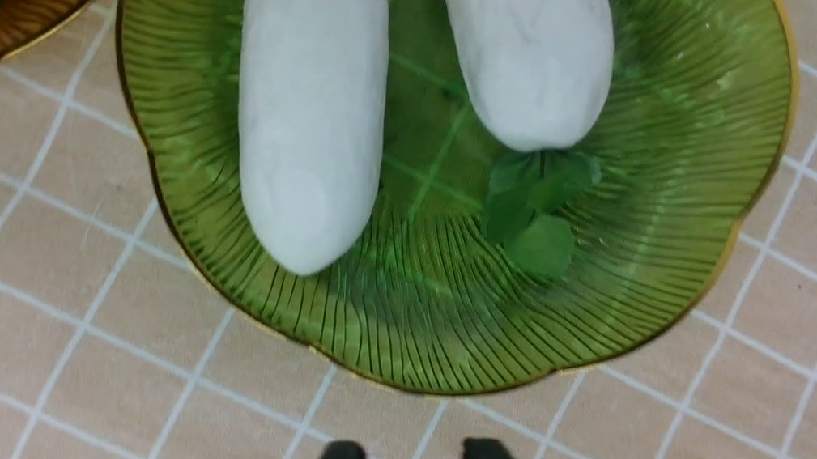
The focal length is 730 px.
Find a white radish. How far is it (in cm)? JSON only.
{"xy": [316, 41], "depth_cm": 25.5}
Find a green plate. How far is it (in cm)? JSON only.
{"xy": [424, 312], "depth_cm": 30.9}
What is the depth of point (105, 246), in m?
0.300
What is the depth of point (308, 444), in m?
0.308
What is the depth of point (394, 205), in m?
0.313
